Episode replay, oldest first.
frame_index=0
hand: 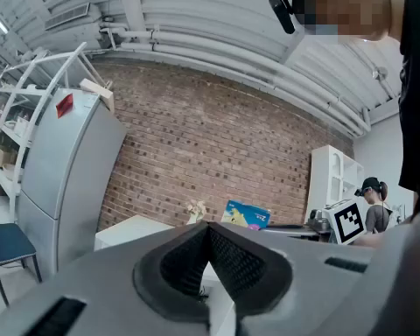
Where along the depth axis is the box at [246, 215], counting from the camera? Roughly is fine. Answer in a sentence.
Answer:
The camera is 25 cm from the box at [246, 215].
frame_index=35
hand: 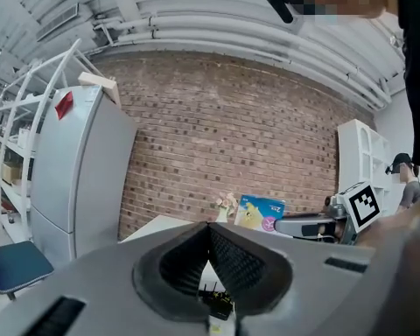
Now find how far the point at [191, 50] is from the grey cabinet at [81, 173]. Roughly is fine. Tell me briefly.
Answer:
Approximately 162 cm.
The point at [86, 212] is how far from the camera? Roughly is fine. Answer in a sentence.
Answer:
Its depth is about 60 cm.
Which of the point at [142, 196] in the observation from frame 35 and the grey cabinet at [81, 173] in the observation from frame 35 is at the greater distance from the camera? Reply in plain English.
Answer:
The point at [142, 196] in the observation from frame 35, by depth.
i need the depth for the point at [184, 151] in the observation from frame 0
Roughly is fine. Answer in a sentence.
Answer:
Its depth is about 125 cm.
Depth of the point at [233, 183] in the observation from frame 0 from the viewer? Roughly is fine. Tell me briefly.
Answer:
129 cm from the camera.
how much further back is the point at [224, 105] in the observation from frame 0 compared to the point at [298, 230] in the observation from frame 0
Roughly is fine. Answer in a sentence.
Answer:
I'd say 118 cm.
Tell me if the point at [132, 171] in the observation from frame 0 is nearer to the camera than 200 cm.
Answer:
yes
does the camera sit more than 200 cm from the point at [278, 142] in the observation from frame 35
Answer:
no
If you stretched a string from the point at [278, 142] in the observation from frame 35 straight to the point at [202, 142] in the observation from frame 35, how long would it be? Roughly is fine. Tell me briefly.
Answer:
~71 cm
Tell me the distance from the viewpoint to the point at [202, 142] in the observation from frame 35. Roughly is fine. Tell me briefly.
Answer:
About 113 cm from the camera.
